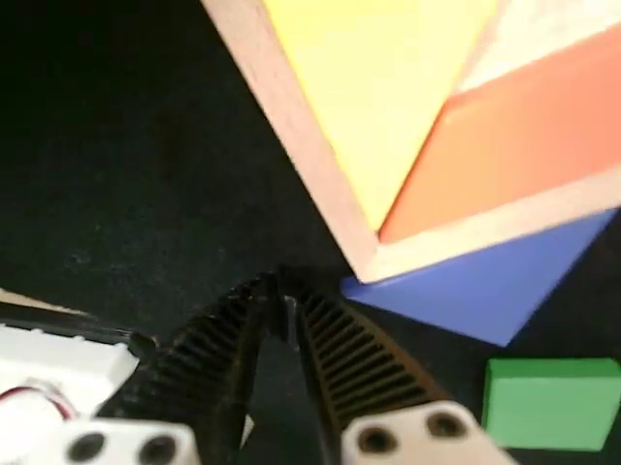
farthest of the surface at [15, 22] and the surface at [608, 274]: The surface at [608, 274].
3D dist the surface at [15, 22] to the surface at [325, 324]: 10.0 cm.
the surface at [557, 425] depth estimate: 13.9 cm.
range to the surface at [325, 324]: 10.8 cm.
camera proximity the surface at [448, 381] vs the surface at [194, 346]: The surface at [194, 346].
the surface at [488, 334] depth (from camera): 12.2 cm.
